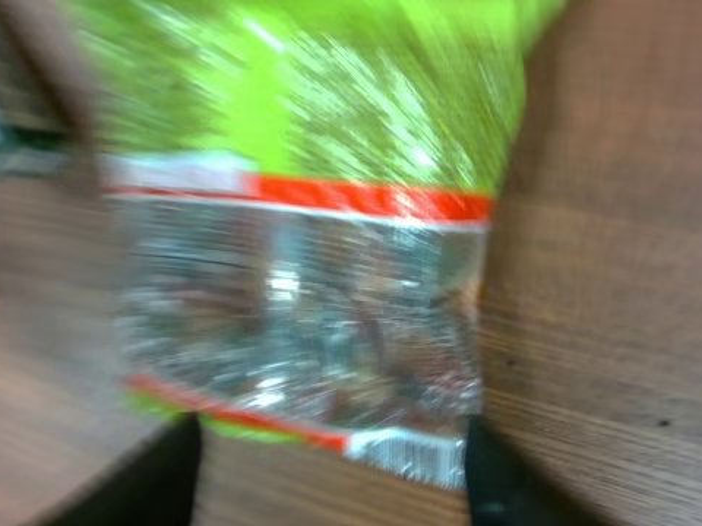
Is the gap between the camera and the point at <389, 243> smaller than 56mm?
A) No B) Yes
A) No
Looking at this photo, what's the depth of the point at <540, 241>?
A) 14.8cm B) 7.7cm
A) 14.8cm
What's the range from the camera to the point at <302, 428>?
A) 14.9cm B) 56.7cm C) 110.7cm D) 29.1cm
A) 14.9cm
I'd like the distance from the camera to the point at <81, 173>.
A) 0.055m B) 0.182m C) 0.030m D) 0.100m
B) 0.182m
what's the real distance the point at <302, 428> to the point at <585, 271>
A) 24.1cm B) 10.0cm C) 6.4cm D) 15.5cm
B) 10.0cm
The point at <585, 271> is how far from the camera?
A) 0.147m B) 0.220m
A) 0.147m
